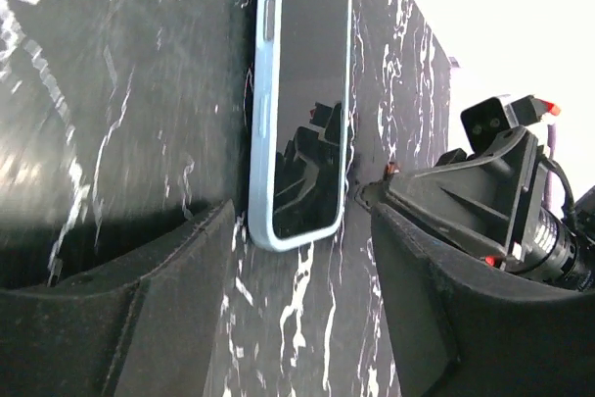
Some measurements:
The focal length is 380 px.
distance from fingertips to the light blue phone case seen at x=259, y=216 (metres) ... 0.019
